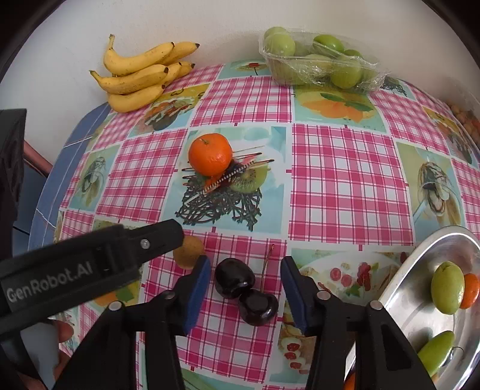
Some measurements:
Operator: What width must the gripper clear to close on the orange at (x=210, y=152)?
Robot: 0.039 m
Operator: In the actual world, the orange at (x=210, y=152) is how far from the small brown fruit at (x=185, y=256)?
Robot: 0.087 m
